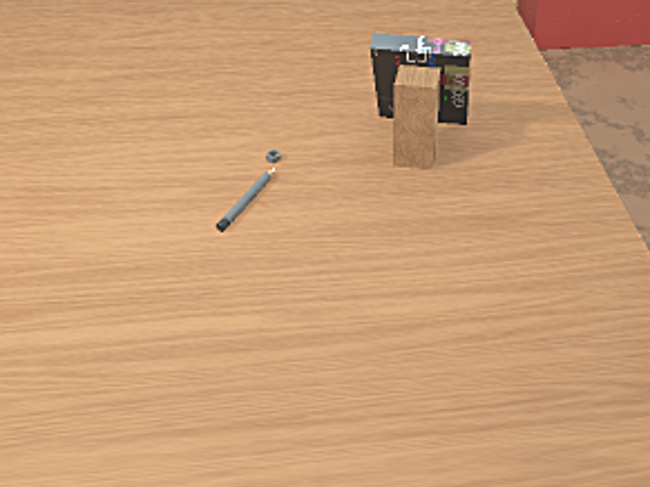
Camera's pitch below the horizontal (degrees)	40
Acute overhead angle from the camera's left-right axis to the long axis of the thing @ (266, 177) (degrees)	64
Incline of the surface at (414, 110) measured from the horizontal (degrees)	90
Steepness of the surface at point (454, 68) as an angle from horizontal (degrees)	62
